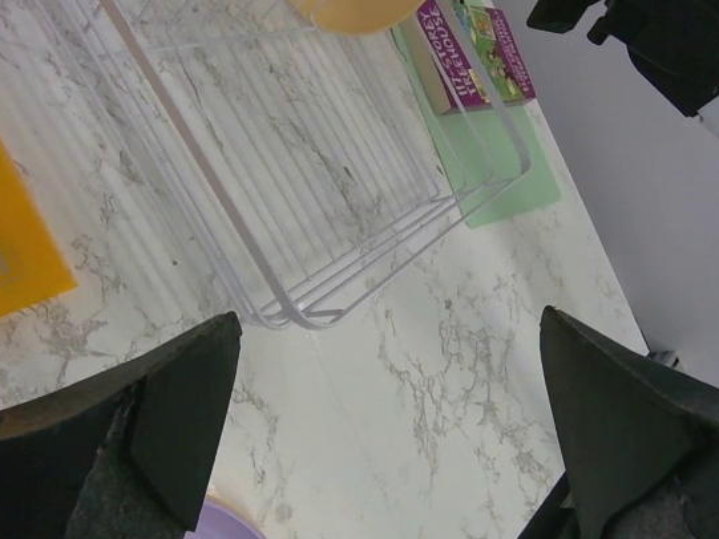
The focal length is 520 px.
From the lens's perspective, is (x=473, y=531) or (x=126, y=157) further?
(x=473, y=531)

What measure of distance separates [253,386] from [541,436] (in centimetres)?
33.6

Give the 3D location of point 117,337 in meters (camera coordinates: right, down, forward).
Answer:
(-0.151, 0.043, 0.335)

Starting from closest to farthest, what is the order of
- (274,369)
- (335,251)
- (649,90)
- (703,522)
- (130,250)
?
(703,522) < (130,250) < (274,369) < (335,251) < (649,90)

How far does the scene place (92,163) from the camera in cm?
35.2

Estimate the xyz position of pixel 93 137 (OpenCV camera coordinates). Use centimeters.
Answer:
(-17.9, -8.9, 35.7)

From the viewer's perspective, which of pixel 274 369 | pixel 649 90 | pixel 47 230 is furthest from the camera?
pixel 649 90

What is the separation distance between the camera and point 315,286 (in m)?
0.433

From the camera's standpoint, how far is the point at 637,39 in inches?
9.63

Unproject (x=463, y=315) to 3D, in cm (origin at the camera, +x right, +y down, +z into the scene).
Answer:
(10.6, 4.7, 52.6)

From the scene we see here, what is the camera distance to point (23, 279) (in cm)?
29.7

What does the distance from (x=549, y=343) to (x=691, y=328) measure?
30.67 inches

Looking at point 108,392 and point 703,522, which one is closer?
point 703,522

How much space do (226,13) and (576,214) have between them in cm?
52.3

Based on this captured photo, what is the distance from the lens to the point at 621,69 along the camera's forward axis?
2.315ft

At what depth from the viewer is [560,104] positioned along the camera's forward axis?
2.568 feet

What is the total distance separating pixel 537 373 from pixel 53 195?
1.597ft

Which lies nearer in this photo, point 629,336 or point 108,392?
point 108,392

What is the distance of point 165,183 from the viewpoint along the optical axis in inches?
14.91

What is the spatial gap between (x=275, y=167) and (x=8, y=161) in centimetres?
18.4

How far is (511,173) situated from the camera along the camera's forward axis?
64.6 centimetres

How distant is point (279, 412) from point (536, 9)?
1.018 feet

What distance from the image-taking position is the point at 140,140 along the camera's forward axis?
0.376 metres
